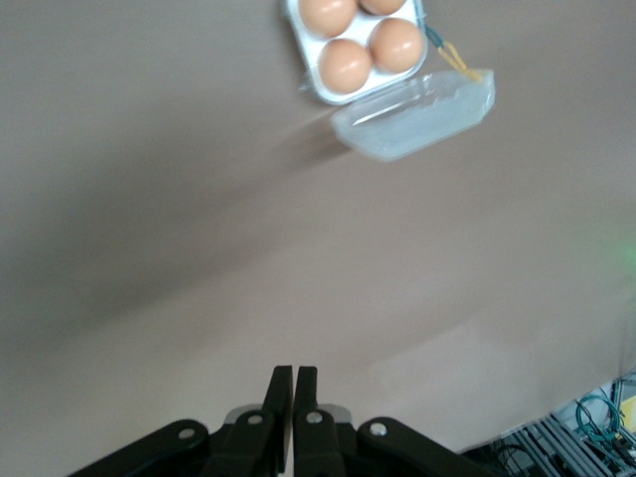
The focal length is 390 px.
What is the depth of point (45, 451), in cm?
45.1
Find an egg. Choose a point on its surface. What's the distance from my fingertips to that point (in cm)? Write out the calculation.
Where the fingertips would meet: at (296, 388), depth ≈ 16.4 cm
Egg: at (345, 65), depth ≈ 29.1 cm
Ahead = object depth - fingertip depth = 29.1 - 16.4 = 12.7 cm
Right of the fingertips ≈ 2.9 cm
Down from the fingertips ≈ -19.7 cm
Total distance = sqrt(ahead^2 + right^2 + down^2) = sqrt(12.7^2 + 2.9^2 + (-19.7)^2) = 23.6 cm
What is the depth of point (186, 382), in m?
0.458
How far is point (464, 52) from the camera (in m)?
0.367
